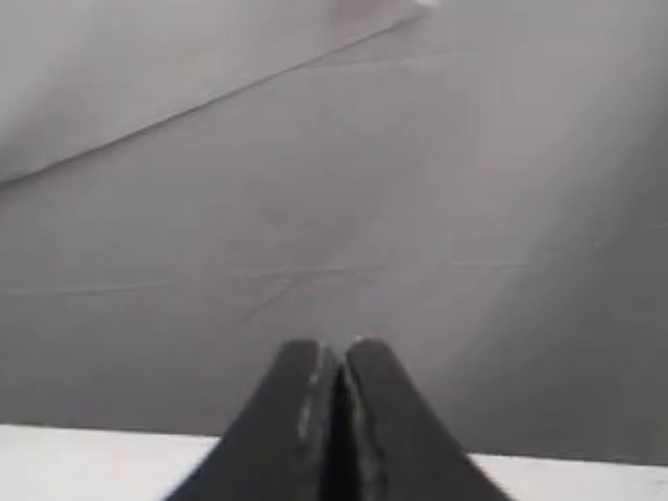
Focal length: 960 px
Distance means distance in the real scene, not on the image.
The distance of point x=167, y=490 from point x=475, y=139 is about 56cm.
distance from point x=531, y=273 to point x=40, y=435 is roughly 61cm
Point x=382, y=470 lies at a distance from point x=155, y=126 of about 101cm.
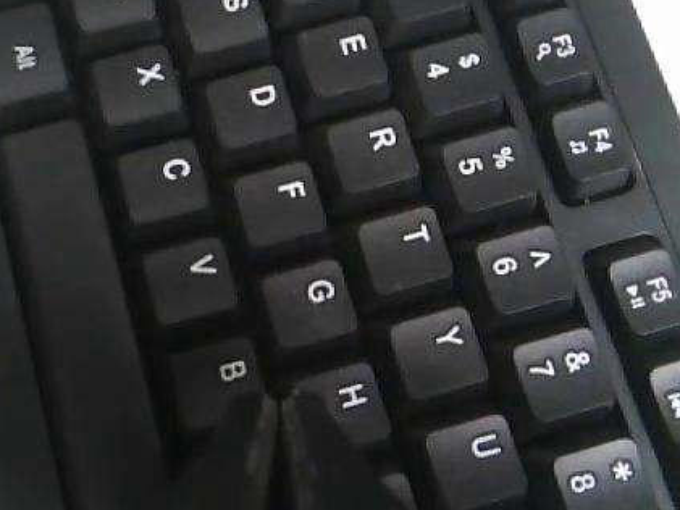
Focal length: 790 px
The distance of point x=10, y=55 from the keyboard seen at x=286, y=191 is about 6cm.
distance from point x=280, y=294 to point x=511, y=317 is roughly 4cm
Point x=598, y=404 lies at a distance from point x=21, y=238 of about 10cm.
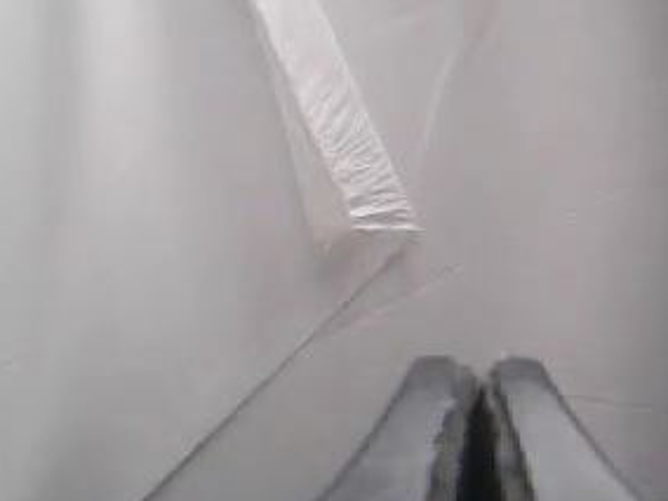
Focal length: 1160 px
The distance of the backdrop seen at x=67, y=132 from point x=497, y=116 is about 41cm.
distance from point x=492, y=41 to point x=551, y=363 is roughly 33cm
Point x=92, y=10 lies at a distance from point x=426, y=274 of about 40cm.
